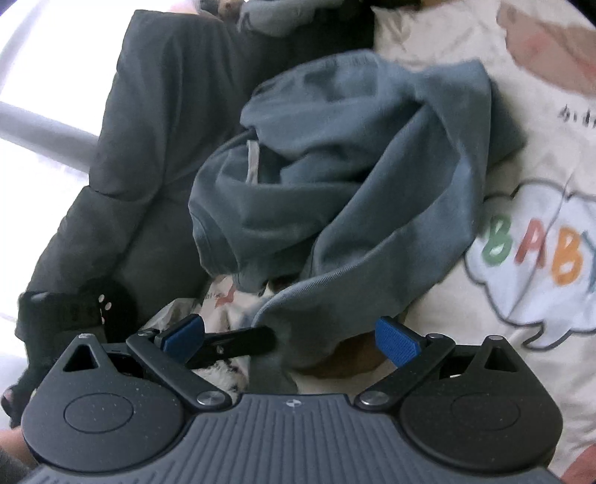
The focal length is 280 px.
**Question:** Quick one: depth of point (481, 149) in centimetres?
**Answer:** Roughly 18.8 centimetres.

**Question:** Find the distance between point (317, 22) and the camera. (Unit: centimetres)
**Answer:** The camera is 39.4 centimetres from point (317, 22).

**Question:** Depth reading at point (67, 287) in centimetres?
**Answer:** Close to 52.4 centimetres.

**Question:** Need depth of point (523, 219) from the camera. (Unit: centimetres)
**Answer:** Around 17.8 centimetres.

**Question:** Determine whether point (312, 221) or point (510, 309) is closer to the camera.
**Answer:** It looks like point (510, 309) is nearer.

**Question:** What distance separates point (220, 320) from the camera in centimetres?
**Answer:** Point (220, 320) sits about 51.7 centimetres away.

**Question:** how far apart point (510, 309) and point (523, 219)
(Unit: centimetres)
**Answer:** Around 7.8 centimetres.

